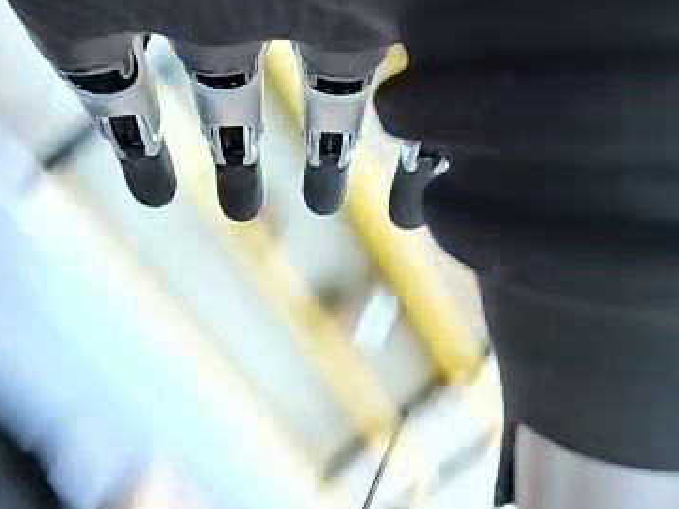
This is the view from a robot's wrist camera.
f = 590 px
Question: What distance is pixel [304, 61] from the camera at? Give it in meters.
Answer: About 0.160 meters.

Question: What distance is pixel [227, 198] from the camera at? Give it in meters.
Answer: About 0.197 meters.

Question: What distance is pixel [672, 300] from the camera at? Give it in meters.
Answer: About 0.056 meters.

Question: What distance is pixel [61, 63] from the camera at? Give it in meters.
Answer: About 0.118 meters.

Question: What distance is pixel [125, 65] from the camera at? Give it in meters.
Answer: About 0.132 meters.

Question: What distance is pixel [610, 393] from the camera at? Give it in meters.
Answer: About 0.064 meters.

